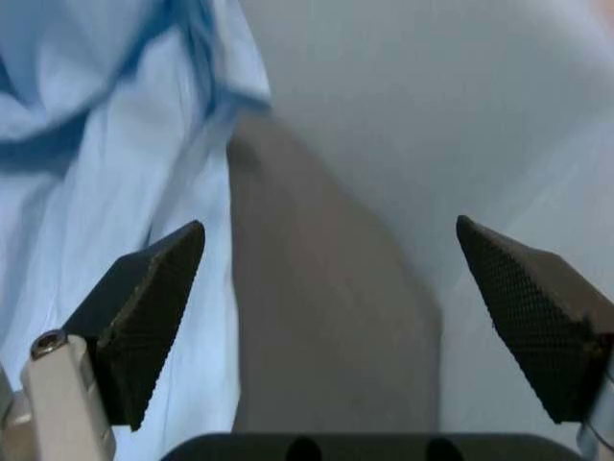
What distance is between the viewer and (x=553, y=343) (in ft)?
0.257

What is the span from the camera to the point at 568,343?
0.242 ft

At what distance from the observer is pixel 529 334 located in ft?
0.283

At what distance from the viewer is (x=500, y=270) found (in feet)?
0.319

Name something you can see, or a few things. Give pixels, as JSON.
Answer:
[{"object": "sofa", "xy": [432, 87]}, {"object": "cushion", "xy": [326, 327]}, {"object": "shirt", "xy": [86, 143]}]

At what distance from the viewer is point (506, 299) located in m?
0.095
